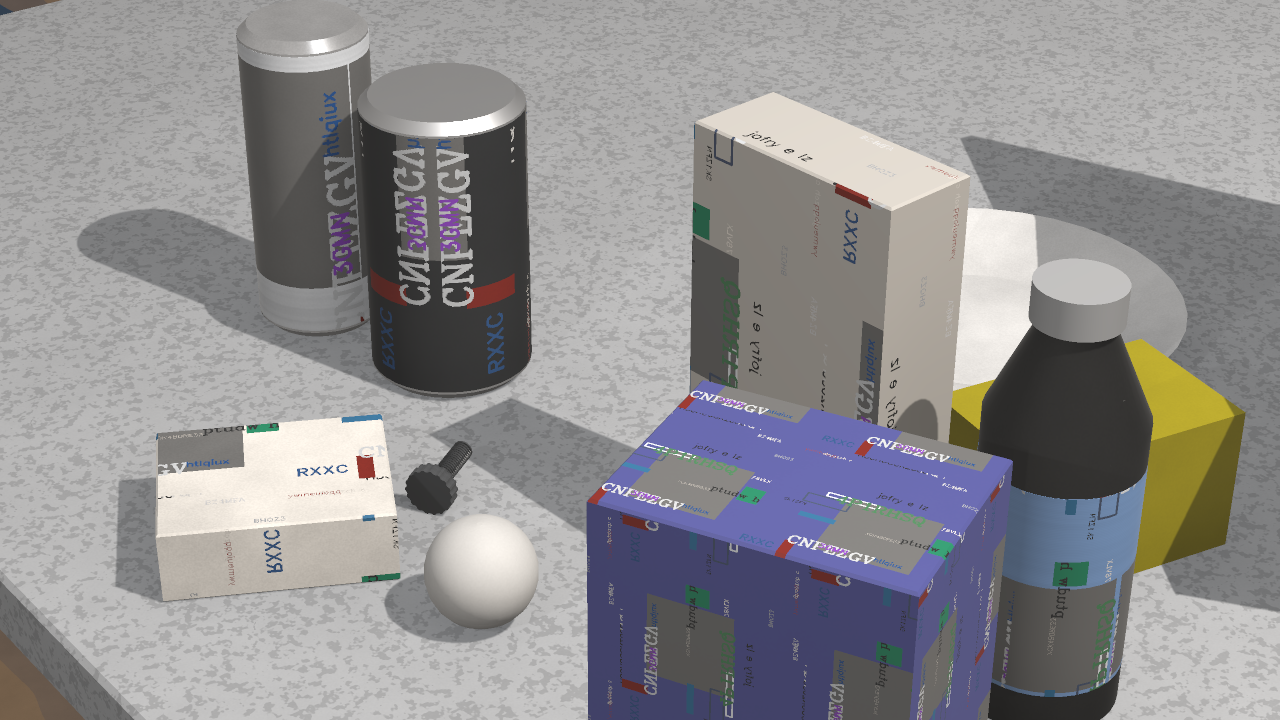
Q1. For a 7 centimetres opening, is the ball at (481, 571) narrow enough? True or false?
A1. true

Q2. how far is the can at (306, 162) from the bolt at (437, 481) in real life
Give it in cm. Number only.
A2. 16.0

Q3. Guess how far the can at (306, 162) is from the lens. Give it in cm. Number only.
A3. 95.5

